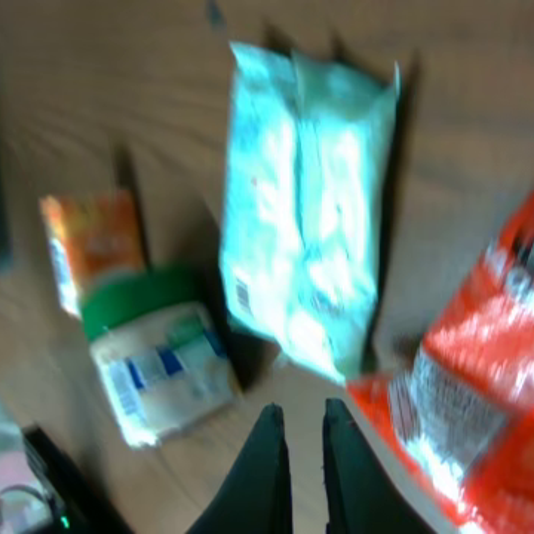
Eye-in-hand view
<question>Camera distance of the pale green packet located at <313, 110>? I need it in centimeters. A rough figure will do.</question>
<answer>17cm</answer>
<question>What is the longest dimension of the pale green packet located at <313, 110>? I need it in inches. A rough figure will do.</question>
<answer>5in</answer>
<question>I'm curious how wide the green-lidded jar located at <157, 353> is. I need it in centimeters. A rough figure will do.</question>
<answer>6cm</answer>
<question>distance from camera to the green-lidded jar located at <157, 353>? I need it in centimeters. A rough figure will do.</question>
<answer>24cm</answer>
